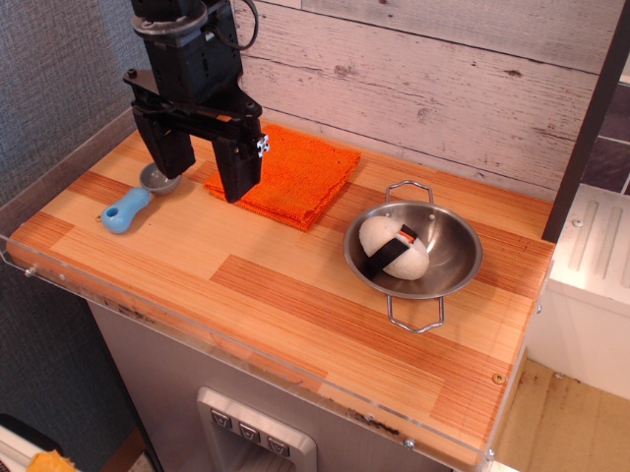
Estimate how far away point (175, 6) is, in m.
0.302
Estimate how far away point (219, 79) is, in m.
0.345
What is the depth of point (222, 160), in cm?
34.5
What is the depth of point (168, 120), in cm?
36.8
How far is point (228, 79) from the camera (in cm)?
35.2
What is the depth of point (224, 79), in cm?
34.9
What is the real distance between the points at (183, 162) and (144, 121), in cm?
4.5
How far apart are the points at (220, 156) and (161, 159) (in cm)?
5.9
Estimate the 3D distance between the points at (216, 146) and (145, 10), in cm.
7.9
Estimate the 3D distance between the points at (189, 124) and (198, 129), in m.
0.007
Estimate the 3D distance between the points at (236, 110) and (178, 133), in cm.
7.9
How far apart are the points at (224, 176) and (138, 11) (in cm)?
10.0
